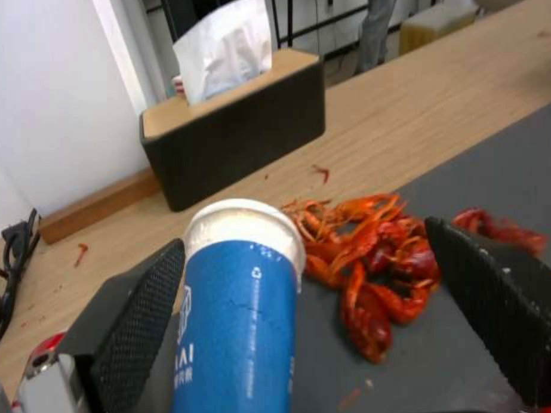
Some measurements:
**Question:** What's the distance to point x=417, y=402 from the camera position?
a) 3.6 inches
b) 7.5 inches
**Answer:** b

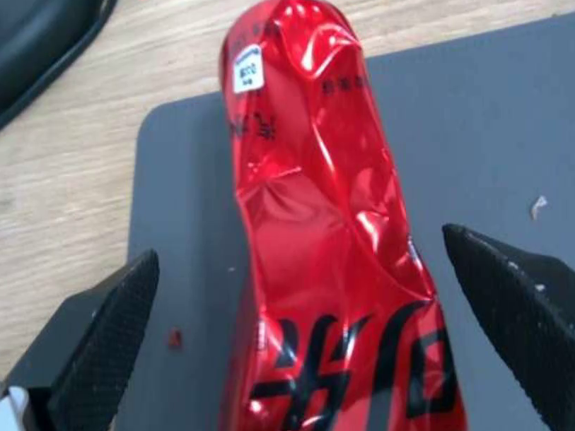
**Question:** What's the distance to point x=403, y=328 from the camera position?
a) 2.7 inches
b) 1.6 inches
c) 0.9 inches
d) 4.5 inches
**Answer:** d

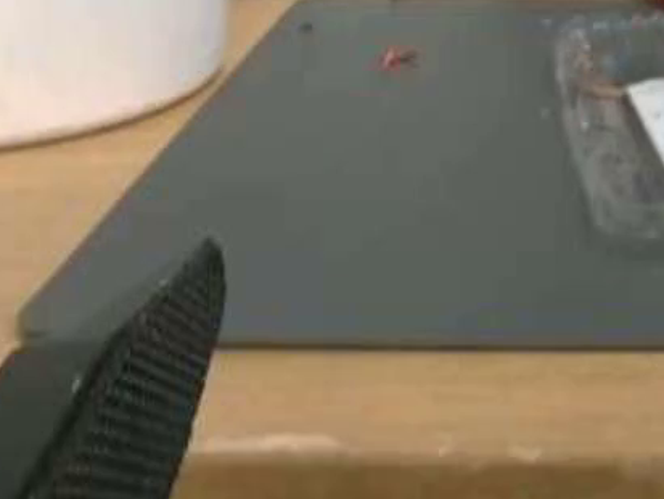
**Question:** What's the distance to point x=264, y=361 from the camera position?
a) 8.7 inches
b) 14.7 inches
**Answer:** a

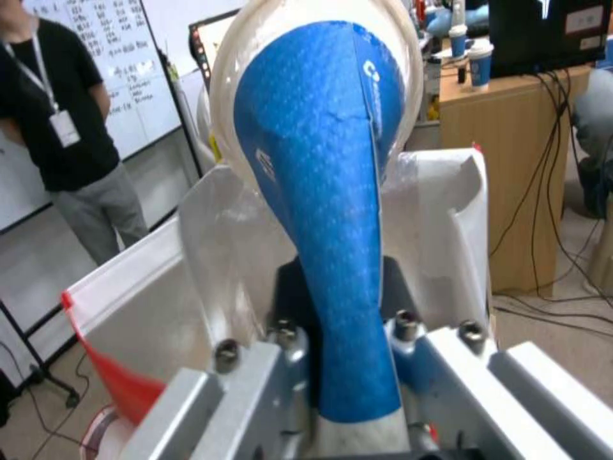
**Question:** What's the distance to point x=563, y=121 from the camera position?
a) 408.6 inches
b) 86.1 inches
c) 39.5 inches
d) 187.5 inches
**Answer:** c

